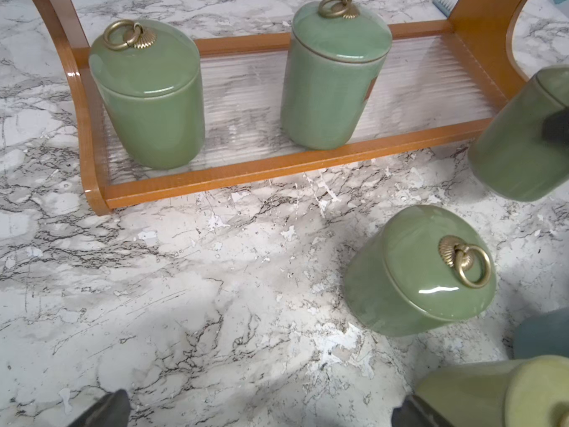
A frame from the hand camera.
If a finger tracing straight across the picture must touch the blue canister at pixel [560, 333] before the sage green canister at pixel [420, 281], does it start from the left or right?
Answer: right
From this camera angle, which side of the sage green canister at pixel [420, 281] should you search to find the blue canister at pixel [560, 333]: left or right?
Answer: right
